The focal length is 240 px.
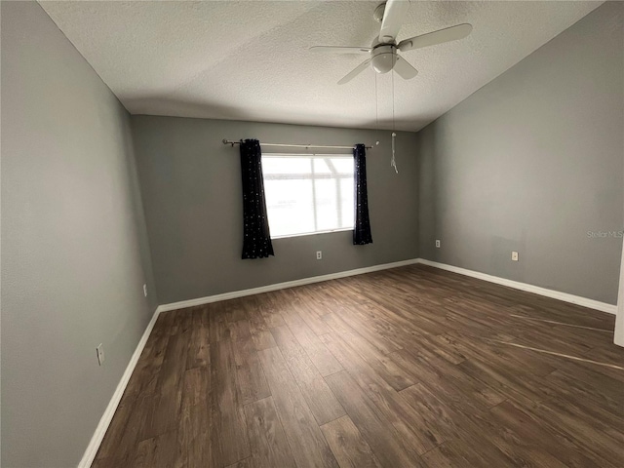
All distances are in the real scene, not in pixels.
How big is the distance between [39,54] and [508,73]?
3.96 metres

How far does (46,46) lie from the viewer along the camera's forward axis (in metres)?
1.19

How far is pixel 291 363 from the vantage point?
5.80 feet

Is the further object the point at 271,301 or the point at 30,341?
the point at 271,301

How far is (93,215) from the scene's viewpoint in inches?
58.8

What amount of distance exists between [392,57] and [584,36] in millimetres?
2005

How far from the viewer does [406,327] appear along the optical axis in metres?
2.18

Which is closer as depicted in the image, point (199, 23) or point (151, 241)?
point (199, 23)

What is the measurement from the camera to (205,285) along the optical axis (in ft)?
9.73

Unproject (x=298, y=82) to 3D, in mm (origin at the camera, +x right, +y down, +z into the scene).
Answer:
(-130, -1495, 2363)

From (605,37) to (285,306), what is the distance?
3810 millimetres

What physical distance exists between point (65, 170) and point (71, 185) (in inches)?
3.3

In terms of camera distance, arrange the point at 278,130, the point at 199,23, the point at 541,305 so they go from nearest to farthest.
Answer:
the point at 199,23, the point at 541,305, the point at 278,130

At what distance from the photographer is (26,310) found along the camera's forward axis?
0.88 m

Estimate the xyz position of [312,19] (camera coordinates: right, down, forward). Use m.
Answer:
(0.00, -1.53, 1.72)

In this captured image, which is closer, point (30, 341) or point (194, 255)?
point (30, 341)

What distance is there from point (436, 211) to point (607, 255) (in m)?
1.91

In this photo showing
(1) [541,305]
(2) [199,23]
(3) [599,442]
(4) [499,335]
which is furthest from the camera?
(1) [541,305]

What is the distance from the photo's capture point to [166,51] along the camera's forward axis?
1733 mm

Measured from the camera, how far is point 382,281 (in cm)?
344

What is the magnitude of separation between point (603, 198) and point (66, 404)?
4.00 metres

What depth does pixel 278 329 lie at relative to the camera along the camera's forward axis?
2.27 m

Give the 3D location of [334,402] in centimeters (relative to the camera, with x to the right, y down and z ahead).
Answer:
(13, 98, 139)
